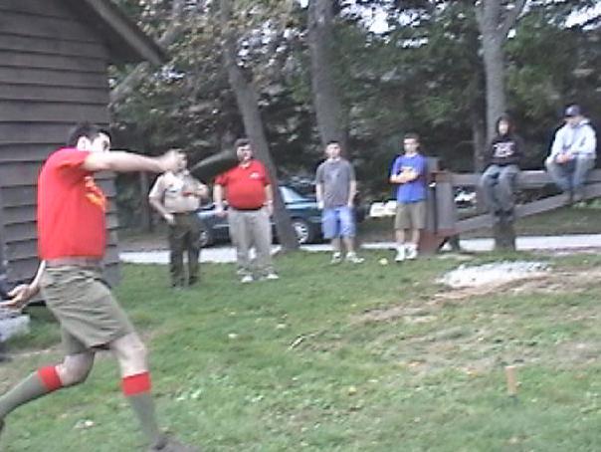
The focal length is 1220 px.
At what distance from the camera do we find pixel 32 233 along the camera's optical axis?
12.0 metres

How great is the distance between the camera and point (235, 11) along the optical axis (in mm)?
19531

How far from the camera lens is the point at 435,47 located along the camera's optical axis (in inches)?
1081

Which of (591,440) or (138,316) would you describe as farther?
(138,316)

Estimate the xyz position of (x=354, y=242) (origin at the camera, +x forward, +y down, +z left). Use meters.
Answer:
(16.89, 0.23, -0.75)

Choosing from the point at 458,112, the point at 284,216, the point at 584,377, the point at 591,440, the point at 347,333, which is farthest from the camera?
the point at 458,112

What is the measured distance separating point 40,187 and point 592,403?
323 centimetres

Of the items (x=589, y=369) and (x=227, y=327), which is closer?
(x=589, y=369)

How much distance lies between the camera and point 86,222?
632cm

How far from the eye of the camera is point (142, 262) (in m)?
22.2

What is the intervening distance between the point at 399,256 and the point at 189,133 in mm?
17557

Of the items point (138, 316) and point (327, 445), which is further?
point (138, 316)

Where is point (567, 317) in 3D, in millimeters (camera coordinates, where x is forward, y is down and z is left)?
(9547, 713, -2093)

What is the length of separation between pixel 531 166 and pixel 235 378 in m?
23.5

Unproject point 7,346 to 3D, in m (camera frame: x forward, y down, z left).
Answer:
(10.23, 1.01, 2.46)

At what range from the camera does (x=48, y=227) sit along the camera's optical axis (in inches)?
249

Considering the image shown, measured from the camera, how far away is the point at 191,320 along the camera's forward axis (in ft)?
36.0

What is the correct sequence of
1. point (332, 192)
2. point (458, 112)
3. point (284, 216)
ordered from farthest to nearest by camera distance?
1. point (458, 112)
2. point (284, 216)
3. point (332, 192)

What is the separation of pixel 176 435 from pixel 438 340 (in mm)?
2861

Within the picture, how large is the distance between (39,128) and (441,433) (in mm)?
6987

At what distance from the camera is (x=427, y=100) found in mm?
28516

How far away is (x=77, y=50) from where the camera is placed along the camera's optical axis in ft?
42.0

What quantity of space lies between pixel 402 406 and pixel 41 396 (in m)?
2.04
